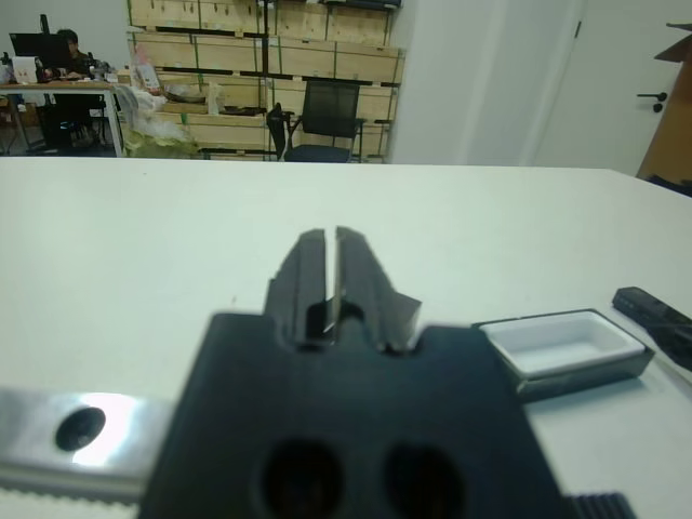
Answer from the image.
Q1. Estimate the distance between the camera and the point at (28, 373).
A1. Estimated at 0.6 feet.

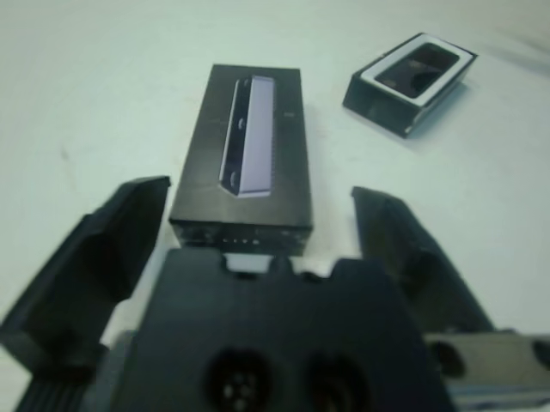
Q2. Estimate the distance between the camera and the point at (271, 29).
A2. Estimated at 0.8 feet.

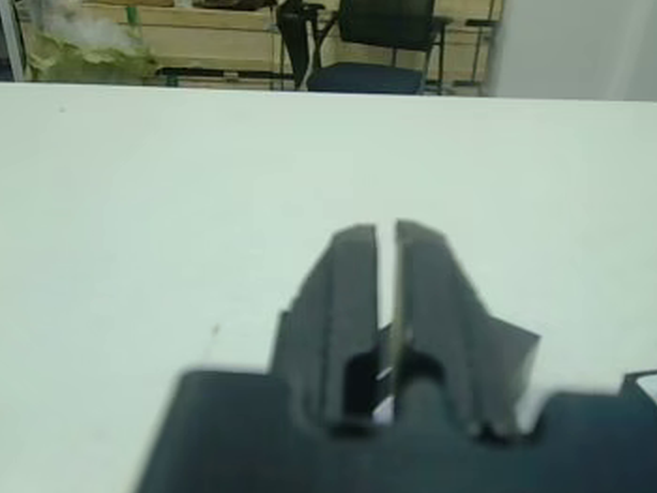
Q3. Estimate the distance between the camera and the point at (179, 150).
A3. Estimated at 1.6 feet.

